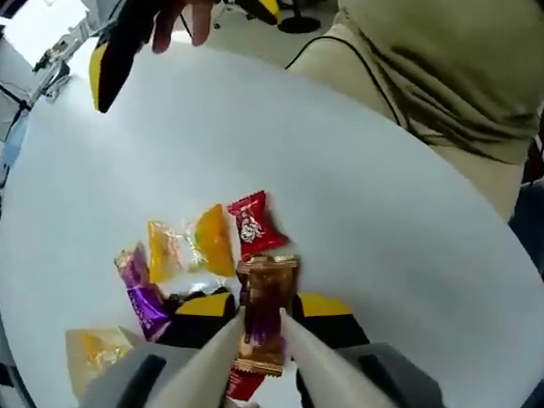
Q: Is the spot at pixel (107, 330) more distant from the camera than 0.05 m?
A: Yes.
